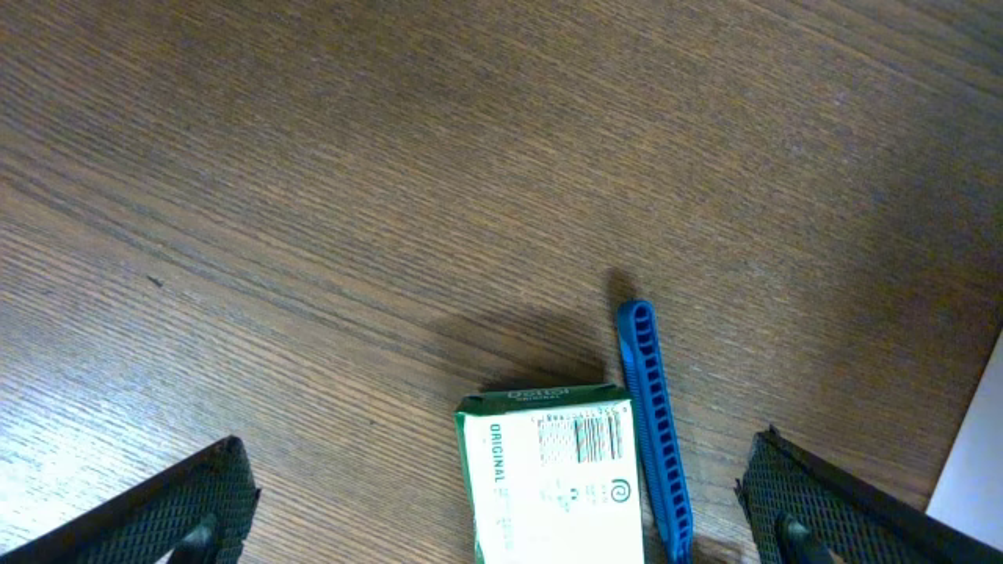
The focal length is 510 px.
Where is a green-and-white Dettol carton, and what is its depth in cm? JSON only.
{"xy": [549, 455], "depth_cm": 15.5}
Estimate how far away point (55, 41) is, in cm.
18.2
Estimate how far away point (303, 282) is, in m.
0.183
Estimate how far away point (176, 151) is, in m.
0.182
